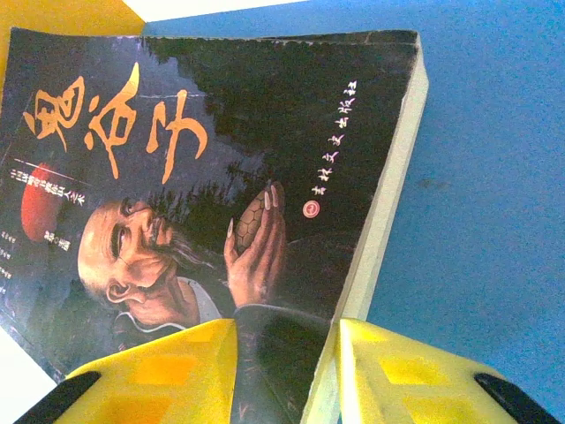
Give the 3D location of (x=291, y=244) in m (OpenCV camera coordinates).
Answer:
(0.003, 0.009, 0.100)

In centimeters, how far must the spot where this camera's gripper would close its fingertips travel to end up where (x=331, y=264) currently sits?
2.3

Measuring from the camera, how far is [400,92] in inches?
3.69

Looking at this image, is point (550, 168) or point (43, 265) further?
point (43, 265)

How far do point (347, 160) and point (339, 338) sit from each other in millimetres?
48

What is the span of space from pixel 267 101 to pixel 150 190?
2.19 inches

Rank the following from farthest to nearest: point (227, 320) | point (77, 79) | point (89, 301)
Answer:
point (77, 79) → point (89, 301) → point (227, 320)

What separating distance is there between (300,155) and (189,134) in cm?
4.6

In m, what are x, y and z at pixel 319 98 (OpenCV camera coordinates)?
(0.011, -0.034, 0.104)

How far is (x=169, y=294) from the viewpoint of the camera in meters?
0.12

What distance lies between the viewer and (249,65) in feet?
0.39

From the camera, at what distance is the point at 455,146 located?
0.13m

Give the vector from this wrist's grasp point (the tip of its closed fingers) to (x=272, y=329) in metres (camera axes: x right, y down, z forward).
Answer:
(-0.004, 0.000, 0.005)

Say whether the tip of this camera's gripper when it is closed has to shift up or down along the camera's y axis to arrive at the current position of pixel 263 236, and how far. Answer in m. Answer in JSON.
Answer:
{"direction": "up", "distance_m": 0.026}

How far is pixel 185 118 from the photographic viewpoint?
0.13 m

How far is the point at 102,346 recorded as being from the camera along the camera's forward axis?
0.13 meters

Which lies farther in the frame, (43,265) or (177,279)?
(43,265)

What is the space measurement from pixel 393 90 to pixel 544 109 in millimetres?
64

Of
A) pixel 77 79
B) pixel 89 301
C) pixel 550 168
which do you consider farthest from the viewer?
pixel 77 79

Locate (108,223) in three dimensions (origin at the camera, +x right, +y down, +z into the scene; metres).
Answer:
(-0.069, 0.004, 0.138)

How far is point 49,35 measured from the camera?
17.6 cm

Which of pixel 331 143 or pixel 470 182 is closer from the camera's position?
pixel 331 143

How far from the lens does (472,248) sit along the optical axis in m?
0.12

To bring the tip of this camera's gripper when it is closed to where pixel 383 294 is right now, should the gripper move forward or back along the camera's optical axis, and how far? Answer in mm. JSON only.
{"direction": "forward", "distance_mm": 34}

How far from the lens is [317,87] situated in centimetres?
10.5

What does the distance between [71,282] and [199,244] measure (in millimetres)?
69

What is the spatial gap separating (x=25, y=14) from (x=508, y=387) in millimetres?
261
